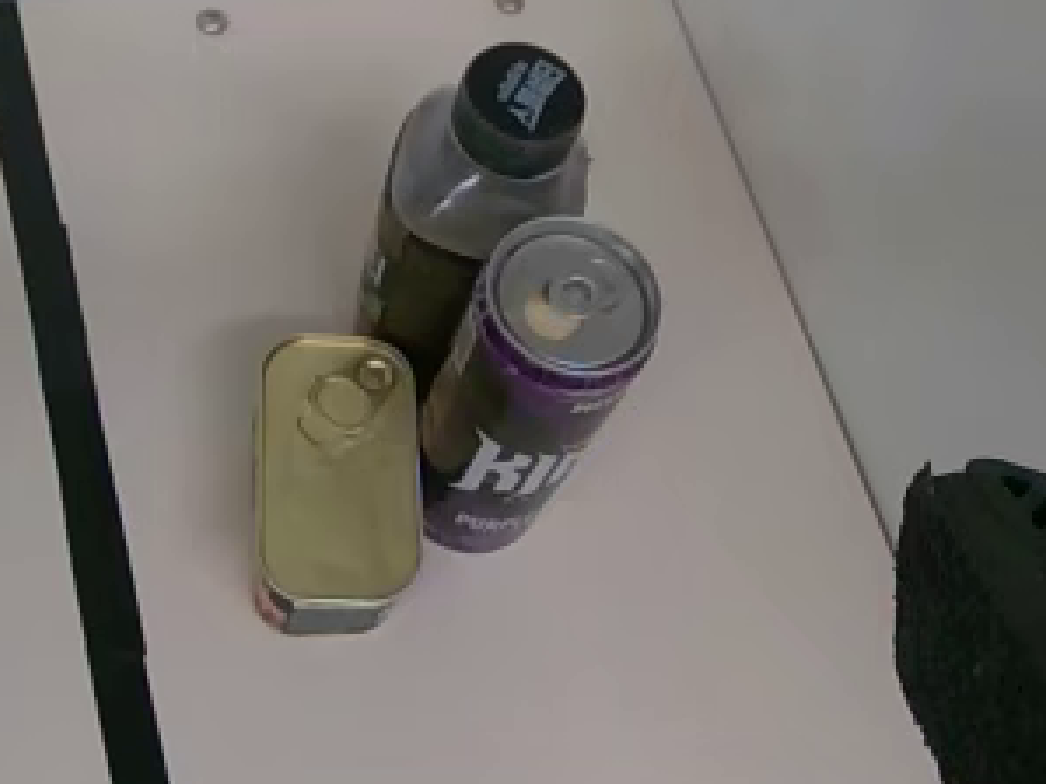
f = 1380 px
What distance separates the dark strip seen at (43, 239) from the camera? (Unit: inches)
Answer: 21.3 inches
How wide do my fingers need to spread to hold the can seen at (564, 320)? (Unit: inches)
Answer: 2.0 inches
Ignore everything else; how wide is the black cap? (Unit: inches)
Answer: 1.5 inches
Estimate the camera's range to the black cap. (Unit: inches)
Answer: 16.4 inches
